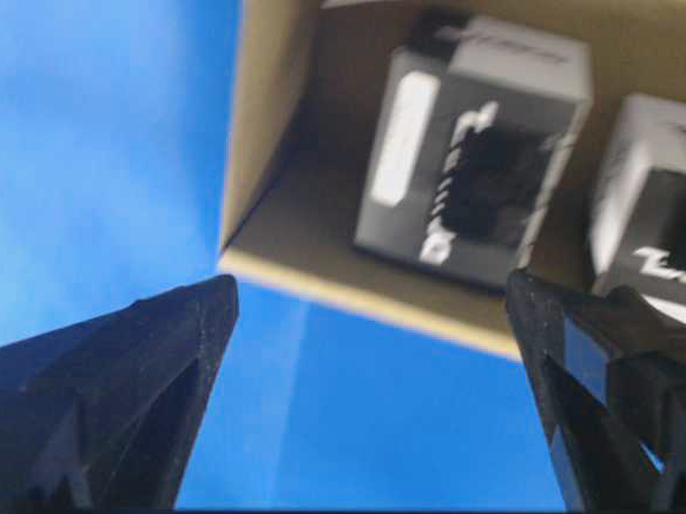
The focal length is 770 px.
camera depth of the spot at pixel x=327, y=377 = 31.2 centimeters.
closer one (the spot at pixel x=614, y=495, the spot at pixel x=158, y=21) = The spot at pixel x=614, y=495.
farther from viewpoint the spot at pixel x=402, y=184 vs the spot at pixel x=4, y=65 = The spot at pixel x=4, y=65.
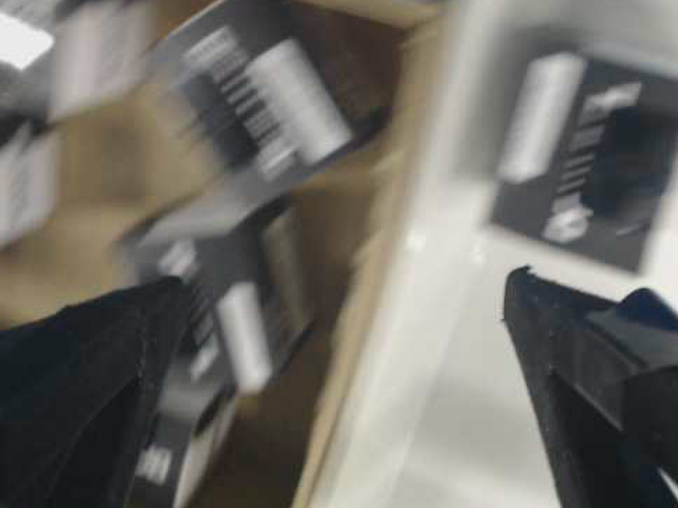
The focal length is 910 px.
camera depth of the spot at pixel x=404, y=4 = 23.5 centimeters.
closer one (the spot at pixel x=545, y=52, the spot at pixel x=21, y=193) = The spot at pixel x=545, y=52.
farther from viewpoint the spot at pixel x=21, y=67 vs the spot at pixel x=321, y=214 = The spot at pixel x=321, y=214.
